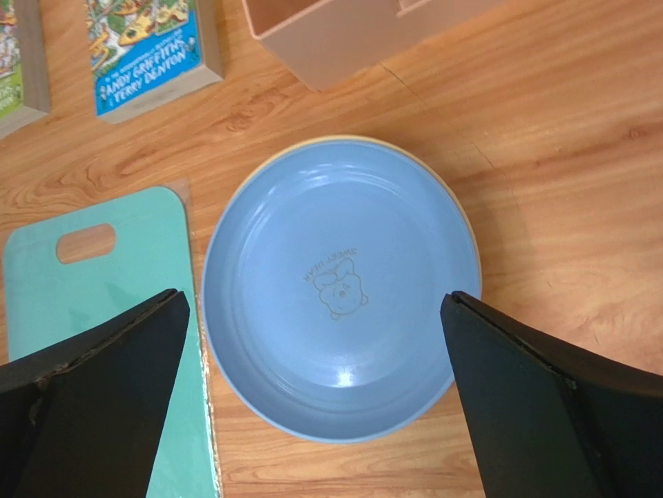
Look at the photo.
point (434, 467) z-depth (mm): 302
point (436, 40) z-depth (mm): 317
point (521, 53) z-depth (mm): 297
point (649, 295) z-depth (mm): 265
